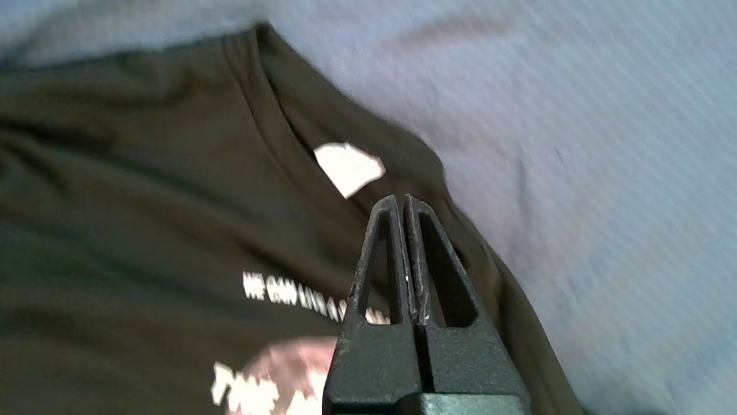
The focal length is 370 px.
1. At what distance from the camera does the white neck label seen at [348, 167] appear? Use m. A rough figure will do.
0.21 m
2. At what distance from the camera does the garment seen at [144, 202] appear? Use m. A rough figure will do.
0.19 m
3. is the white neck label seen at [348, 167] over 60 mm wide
no
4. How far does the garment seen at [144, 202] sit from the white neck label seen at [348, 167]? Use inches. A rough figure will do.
4 in
